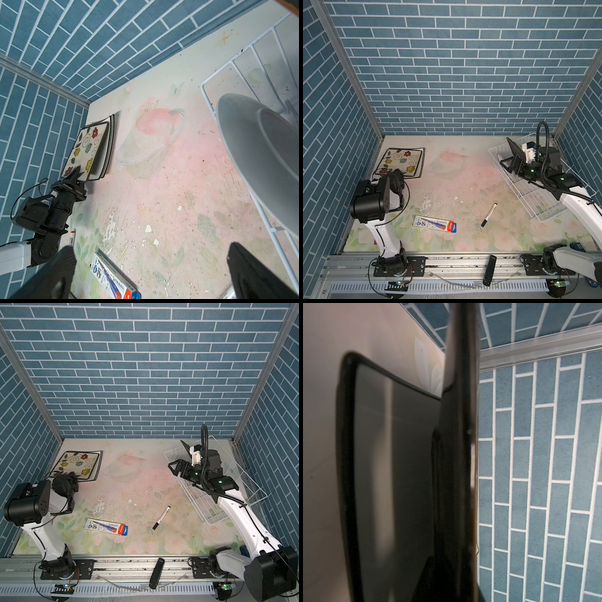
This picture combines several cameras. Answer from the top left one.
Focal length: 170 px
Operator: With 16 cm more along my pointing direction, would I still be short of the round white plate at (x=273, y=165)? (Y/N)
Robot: N.
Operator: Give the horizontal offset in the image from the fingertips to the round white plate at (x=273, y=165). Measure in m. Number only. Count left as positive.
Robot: -0.113
